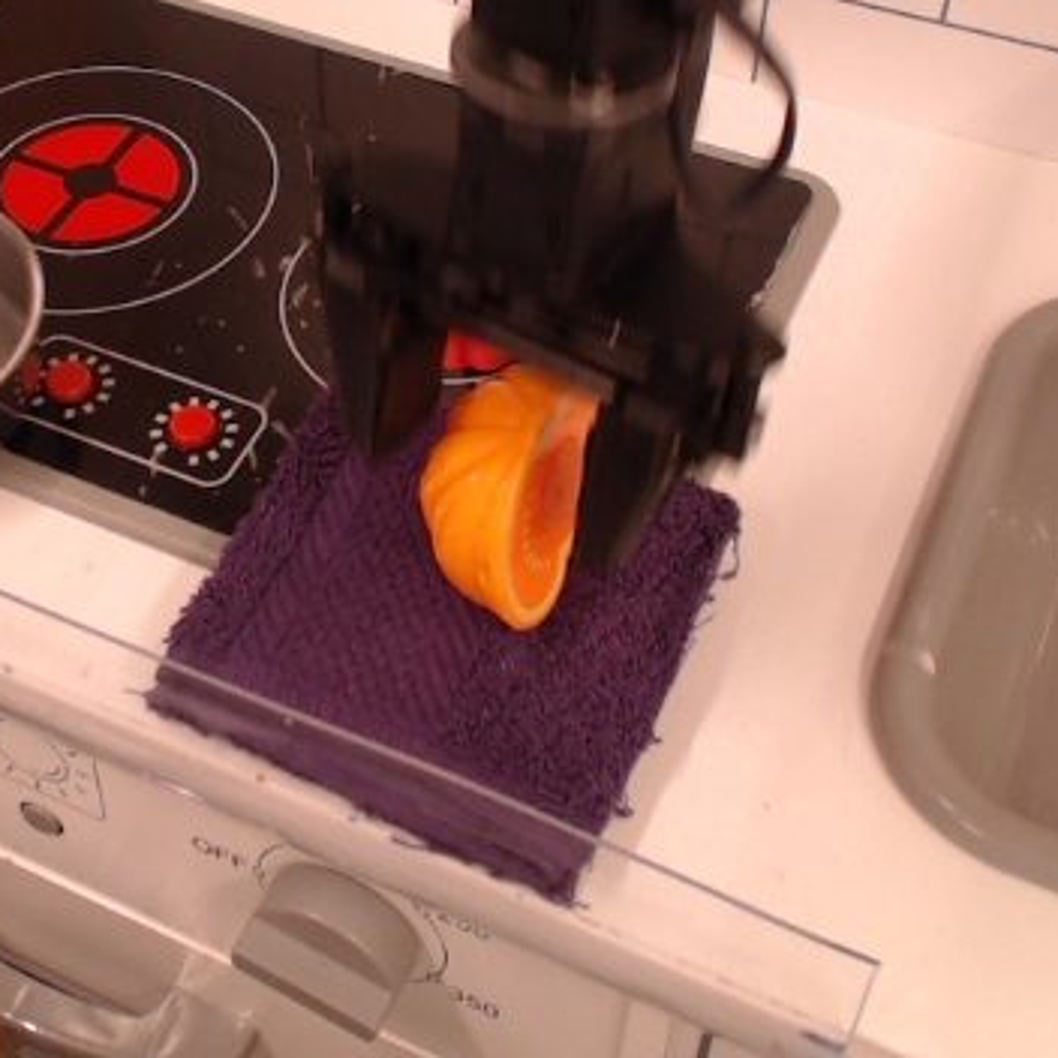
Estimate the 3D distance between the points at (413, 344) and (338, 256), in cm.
3.1
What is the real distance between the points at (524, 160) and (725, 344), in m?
0.050
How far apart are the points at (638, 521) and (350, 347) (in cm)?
7.0
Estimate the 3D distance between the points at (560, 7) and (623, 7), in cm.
1.1
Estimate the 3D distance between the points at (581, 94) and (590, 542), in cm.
10.3
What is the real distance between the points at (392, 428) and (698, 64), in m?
0.107
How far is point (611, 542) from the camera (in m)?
0.368
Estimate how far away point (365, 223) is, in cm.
37.3
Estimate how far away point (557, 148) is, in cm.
32.5
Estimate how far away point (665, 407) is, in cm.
34.2
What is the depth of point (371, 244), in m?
0.373
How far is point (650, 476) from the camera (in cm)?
35.0
